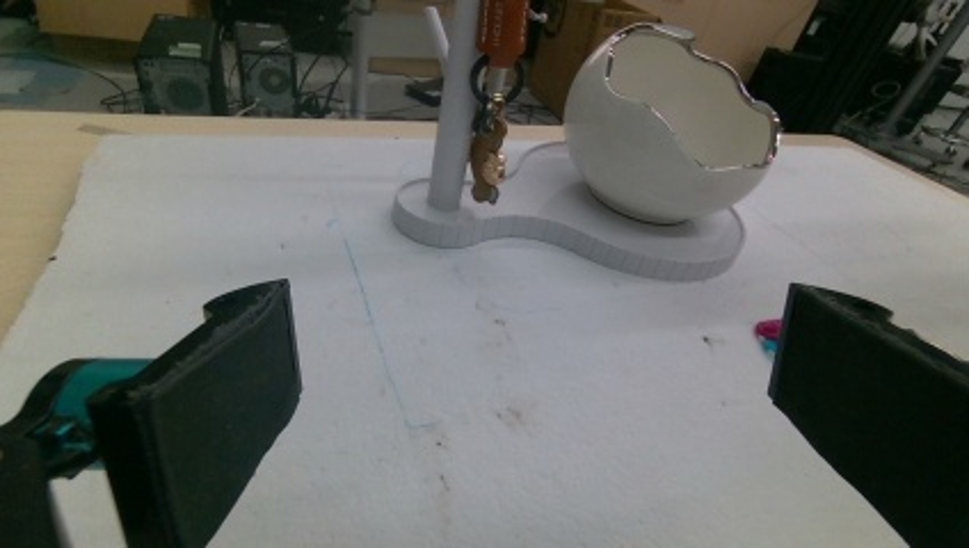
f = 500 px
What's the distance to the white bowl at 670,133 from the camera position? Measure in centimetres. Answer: ~27.0 cm
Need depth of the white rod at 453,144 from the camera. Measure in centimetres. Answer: ~27.1 cm
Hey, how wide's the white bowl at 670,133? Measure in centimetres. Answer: ~12.2 cm
